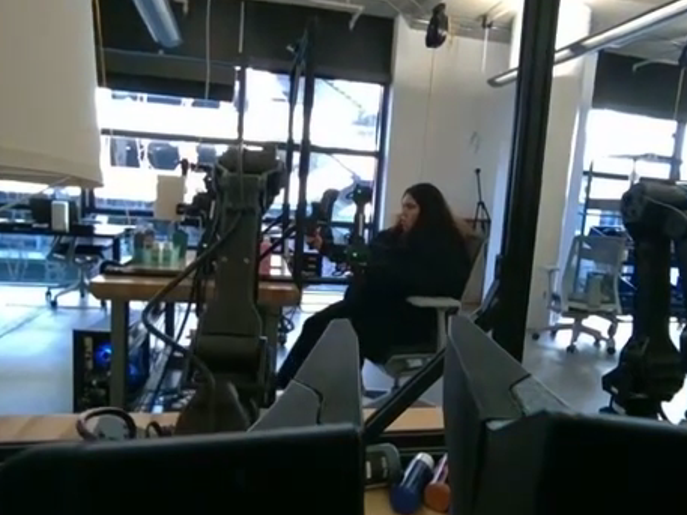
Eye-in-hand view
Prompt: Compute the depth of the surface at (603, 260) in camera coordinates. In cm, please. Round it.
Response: ~388 cm

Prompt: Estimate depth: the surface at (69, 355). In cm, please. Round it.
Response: ~313 cm

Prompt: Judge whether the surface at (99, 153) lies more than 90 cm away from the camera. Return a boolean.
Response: false

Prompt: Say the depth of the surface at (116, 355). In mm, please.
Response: ~1775 mm

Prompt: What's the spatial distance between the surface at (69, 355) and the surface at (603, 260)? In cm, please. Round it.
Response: ~398 cm

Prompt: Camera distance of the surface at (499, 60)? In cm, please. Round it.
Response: ~444 cm

